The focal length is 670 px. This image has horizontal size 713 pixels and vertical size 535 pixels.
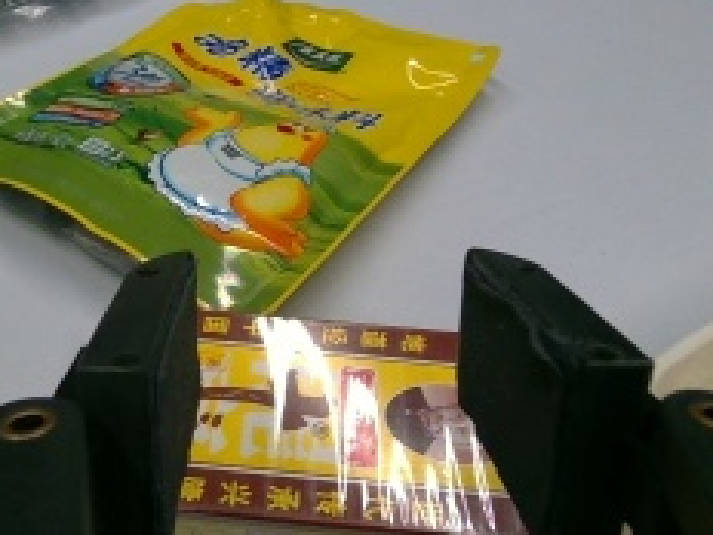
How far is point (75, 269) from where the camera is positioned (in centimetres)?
21.7

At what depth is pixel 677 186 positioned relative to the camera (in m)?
0.29

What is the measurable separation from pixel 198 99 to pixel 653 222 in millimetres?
184

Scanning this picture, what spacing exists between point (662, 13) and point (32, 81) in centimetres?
35.0

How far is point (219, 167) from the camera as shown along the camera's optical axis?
226 millimetres

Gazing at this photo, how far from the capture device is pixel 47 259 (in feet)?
0.71

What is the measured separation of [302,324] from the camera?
0.608 ft

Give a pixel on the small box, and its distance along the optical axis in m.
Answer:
(345, 431), 0.165 m

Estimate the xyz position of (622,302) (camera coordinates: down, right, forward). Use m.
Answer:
(0.012, 0.090, 0.243)

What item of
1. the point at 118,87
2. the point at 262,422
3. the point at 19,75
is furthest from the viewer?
the point at 19,75

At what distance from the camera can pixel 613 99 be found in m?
0.34

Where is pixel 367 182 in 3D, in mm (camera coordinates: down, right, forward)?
(-31, 3, 247)

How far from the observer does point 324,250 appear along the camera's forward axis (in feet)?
0.71

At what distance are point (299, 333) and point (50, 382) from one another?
0.248ft

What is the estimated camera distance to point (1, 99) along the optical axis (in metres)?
0.27

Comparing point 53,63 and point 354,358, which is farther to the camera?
point 53,63

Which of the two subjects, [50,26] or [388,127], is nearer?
[388,127]

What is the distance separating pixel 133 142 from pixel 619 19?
30.0 cm
